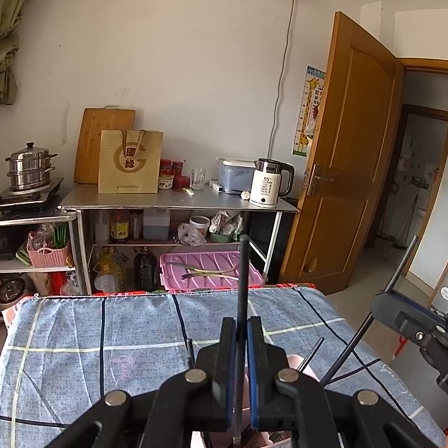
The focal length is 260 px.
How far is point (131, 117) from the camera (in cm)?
117.7
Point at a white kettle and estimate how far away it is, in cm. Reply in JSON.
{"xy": [267, 176], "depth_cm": 121.7}
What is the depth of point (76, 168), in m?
1.171
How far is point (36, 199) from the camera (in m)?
0.844
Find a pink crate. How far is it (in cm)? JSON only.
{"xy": [172, 271], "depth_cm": 134.9}
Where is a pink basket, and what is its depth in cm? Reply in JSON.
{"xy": [46, 256], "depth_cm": 94.3}
